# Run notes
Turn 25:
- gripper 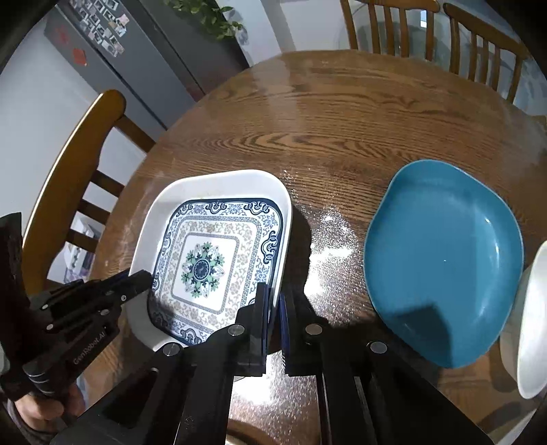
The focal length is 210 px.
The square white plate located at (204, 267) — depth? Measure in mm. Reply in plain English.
153 mm, roughly.
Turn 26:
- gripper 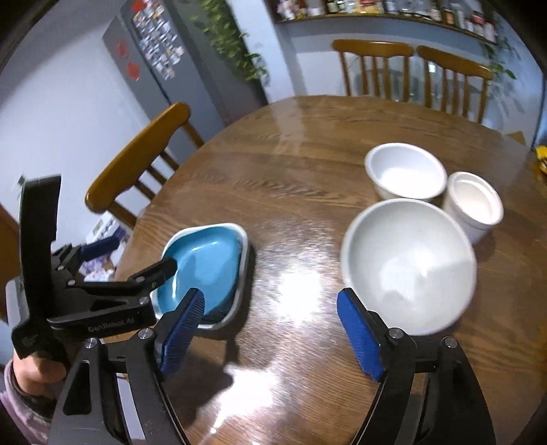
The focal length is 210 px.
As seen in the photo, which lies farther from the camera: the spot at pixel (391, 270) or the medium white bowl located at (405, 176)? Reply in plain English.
The medium white bowl located at (405, 176).
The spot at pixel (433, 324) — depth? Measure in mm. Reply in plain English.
Maybe 130 mm.
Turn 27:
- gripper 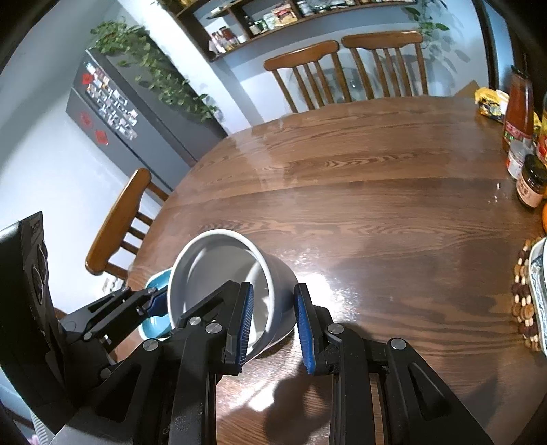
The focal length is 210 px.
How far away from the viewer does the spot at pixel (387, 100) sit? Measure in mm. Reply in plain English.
It's roughly 410 mm from the lens.
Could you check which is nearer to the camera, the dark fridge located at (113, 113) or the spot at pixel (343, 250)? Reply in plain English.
The spot at pixel (343, 250), by the look of it.
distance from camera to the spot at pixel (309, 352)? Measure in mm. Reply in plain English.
About 71 mm from the camera.
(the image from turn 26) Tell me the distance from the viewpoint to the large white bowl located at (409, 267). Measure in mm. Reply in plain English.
The depth is 203 mm.
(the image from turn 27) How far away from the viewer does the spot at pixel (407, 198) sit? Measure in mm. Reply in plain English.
About 263 mm from the camera.
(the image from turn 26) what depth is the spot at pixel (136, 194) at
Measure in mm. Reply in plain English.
Estimated at 1556 mm.
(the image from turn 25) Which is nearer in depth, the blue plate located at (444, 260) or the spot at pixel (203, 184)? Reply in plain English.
The blue plate located at (444, 260).
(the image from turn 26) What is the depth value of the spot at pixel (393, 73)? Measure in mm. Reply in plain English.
Estimated at 791 mm.
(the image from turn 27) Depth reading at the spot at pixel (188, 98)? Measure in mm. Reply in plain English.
Its depth is about 1121 mm.
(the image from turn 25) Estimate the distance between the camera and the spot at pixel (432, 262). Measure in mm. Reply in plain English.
Its depth is about 110 mm.
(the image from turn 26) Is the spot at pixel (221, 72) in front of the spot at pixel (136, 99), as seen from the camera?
Yes.
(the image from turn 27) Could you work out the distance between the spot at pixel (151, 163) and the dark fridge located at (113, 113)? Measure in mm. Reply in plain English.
Approximately 509 mm.
